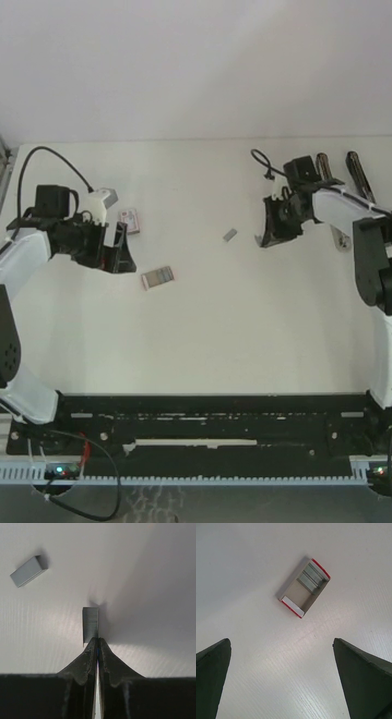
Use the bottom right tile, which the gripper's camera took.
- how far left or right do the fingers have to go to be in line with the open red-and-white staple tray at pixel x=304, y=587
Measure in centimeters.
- 2.9 centimeters to the right
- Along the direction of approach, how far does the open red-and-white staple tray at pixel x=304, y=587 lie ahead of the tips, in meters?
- about 0.101 meters
